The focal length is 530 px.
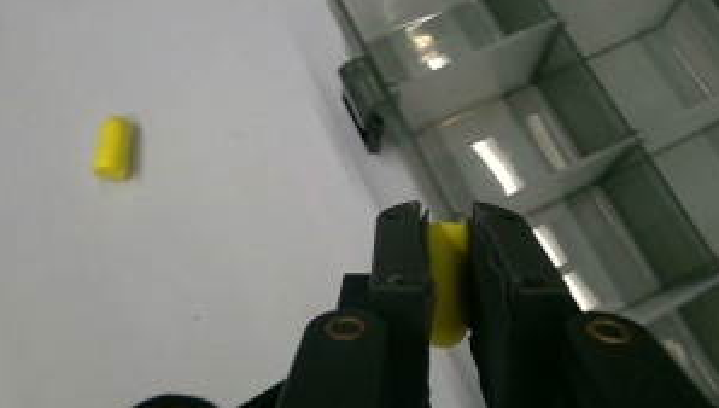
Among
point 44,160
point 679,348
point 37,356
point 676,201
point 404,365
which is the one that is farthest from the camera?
point 44,160

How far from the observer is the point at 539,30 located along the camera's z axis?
0.172 meters

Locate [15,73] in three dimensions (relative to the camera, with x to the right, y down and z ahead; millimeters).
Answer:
(-149, -57, 237)

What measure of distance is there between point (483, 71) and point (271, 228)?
9.8 centimetres

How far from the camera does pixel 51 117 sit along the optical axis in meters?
0.229

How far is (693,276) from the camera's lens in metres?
0.158

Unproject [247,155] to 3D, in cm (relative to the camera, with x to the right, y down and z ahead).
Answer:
(-4.5, -1.9, 21.5)

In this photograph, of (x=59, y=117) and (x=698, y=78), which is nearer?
(x=698, y=78)

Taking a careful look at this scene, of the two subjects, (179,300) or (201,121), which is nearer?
(179,300)

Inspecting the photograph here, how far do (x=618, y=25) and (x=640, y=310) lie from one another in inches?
4.27

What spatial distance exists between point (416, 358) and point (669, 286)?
0.142 m

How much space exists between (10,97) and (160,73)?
65 mm

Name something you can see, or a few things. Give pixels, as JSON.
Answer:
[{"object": "yellow plug", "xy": [445, 283]}]

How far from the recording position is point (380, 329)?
67mm

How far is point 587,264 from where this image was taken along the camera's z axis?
0.615 ft

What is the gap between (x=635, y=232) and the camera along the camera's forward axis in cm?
18.4

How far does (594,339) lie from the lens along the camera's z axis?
2.38 inches

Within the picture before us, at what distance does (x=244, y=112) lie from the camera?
221 mm
